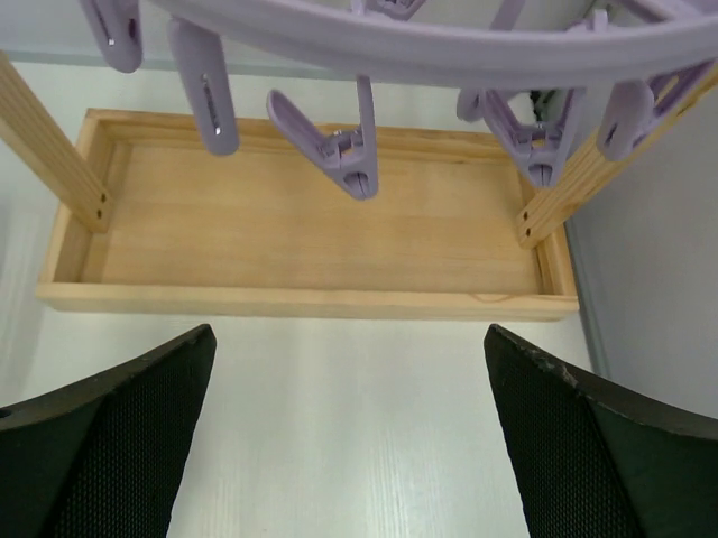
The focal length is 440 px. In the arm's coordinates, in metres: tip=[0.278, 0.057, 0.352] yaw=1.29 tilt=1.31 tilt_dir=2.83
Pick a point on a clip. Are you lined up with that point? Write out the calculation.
Clip: at (113, 19)
Going straight down, the gripper lands at: (317, 428)
Offset right in the image ≈ -0.097 m
Offset up in the image ≈ 0.121 m
Image right, in the arm's axes = (cos(yaw), sin(yaw)) = (cos(1.29), sin(1.29)) = (0.277, 0.961)
Image up, in the arm's axes = (-sin(yaw), cos(yaw)) = (-0.961, 0.277)
Move = offset right × image right + offset up × image up = -0.097 × (0.277, 0.961) + 0.121 × (-0.961, 0.277) = (-0.143, -0.060) m
Goal = tip + move = (0.278, 0.057) + (-0.143, -0.060) = (0.135, -0.003) m
Distance to move = √((-0.143)² + (-0.060)²) = 0.155 m
Lined up (within 0.02 m)? 0.155 ≥ 0.02, so no
